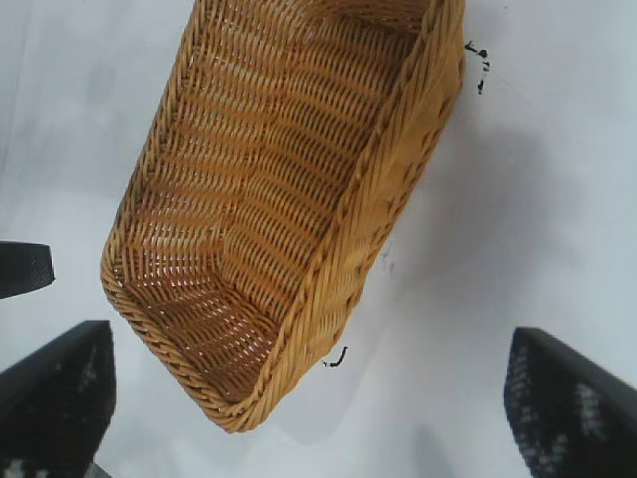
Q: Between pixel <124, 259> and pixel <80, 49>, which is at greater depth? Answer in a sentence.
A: Of pixel <124, 259> and pixel <80, 49>, the more distant from the viewpoint is pixel <80, 49>.
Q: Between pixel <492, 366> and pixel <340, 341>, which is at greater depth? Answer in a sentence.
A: Of pixel <492, 366> and pixel <340, 341>, the more distant from the viewpoint is pixel <340, 341>.
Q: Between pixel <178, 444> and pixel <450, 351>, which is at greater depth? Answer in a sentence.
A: Of pixel <178, 444> and pixel <450, 351>, the more distant from the viewpoint is pixel <178, 444>.
